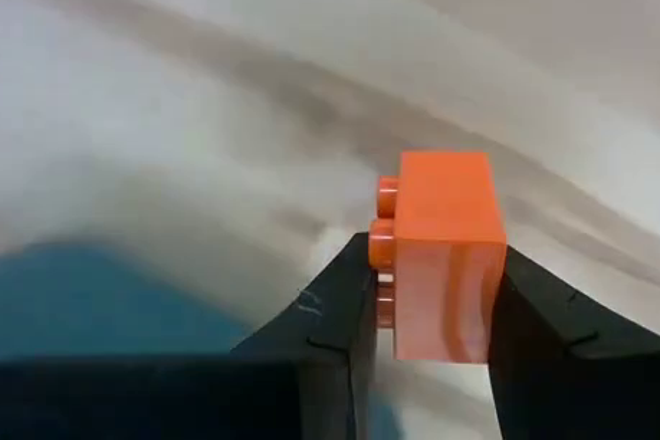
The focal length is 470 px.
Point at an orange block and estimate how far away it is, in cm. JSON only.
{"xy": [437, 256], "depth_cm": 8.1}
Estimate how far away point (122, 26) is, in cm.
16.0
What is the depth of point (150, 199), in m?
0.18
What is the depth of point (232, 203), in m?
0.18
